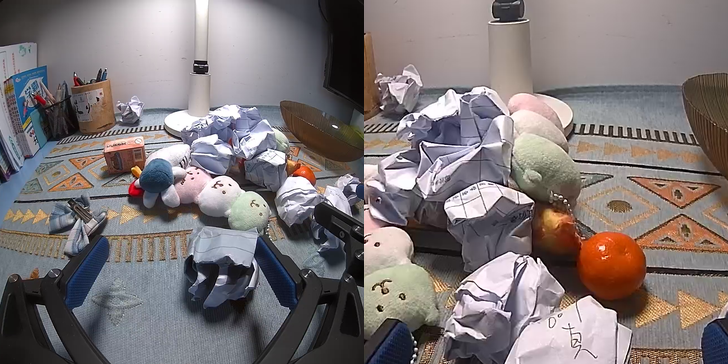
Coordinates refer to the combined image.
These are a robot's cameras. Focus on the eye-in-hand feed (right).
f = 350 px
From where this photo was taken, how far away is the plush toys at pixel (379, 262)?
Options: 17.7 cm | 8.7 cm | 35.9 cm
17.7 cm
Hey, how wide's the orange at pixel (612, 266)?
Options: 3.8 cm | 16.9 cm | 35.8 cm | 8.0 cm
3.8 cm
Find the depth of the orange at pixel (612, 266).
Options: 30.1 cm | 17.8 cm
17.8 cm
